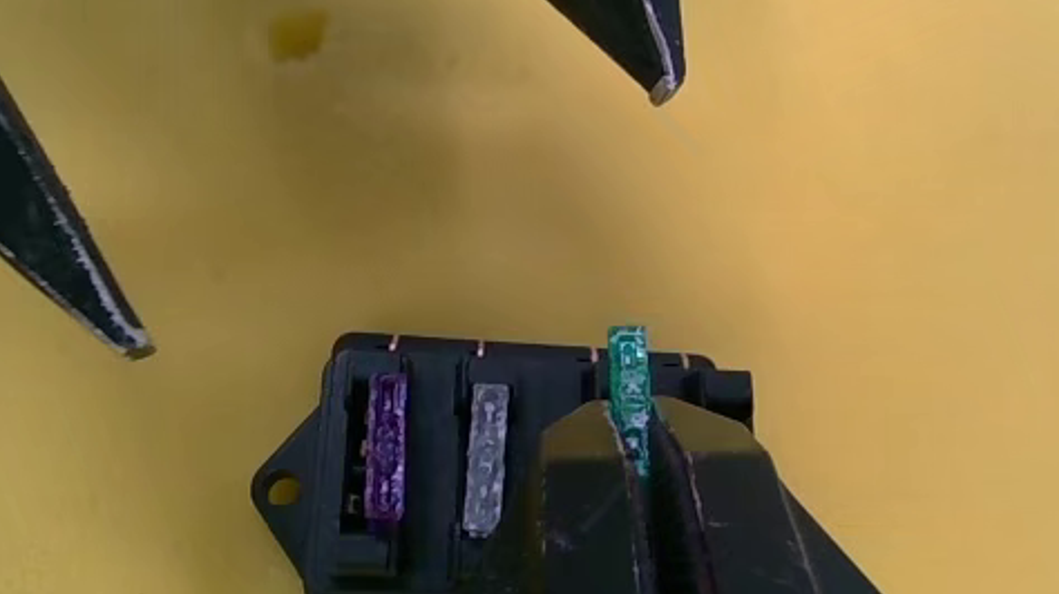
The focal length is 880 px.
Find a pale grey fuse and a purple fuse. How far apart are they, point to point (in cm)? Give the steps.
Pale grey fuse: pixel (492, 396), depth ≈ 13.0 cm
Purple fuse: pixel (387, 385), depth ≈ 12.8 cm
Offset across the image ≈ 1.5 cm
Depth offset = 13.0 - 12.8 = 0.2 cm
Distance = sqrt(offset across the image^2 + depth offset^2) = sqrt(1.5^2 + 0.2^2) = 1.5 cm
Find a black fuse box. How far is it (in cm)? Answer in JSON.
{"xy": [383, 583], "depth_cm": 12.1}
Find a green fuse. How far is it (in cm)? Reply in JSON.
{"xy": [631, 382], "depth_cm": 10.5}
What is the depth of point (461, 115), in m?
0.161
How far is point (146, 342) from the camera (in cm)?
9.0
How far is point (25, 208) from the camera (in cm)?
8.4
